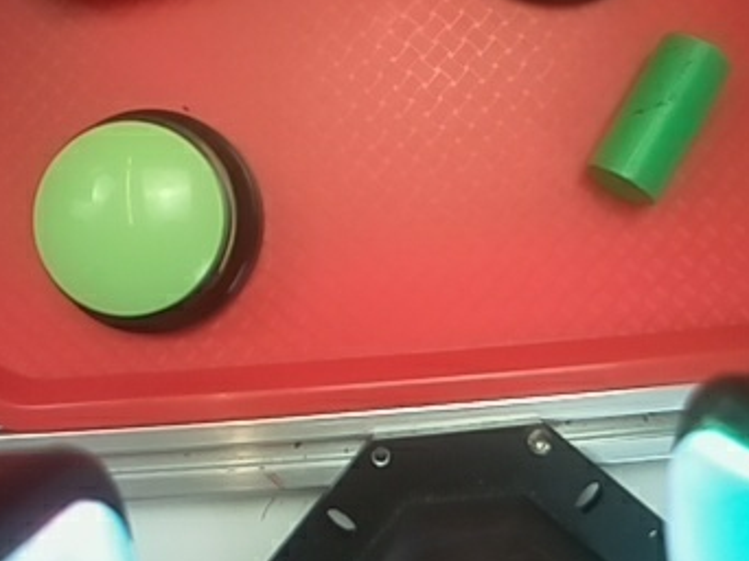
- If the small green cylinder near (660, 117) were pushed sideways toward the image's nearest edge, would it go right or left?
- right
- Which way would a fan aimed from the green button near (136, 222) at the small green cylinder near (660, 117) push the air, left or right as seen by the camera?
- right
